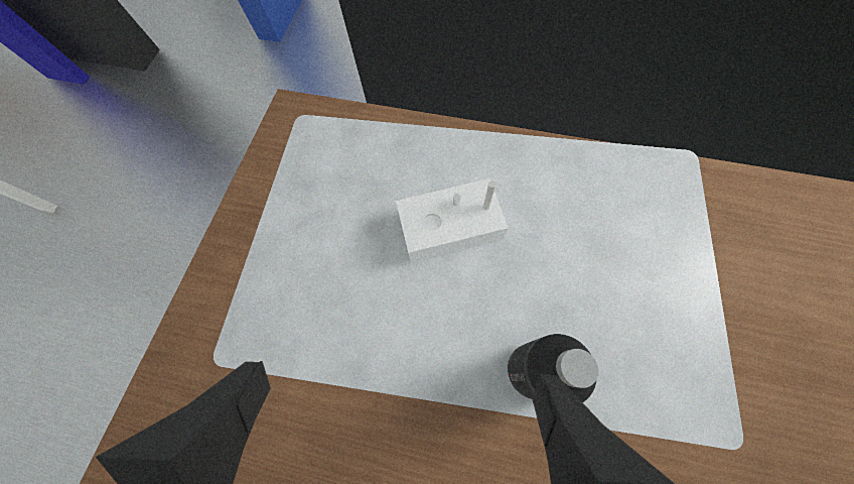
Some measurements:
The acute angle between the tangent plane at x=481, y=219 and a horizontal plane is 0°.
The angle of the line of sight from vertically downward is 21°.
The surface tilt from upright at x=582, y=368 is 90°.
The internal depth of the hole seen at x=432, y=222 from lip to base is 5 mm.
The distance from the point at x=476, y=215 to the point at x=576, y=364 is 224 mm.
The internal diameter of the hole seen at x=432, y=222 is 25 mm.
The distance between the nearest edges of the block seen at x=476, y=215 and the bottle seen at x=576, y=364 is 140 mm.
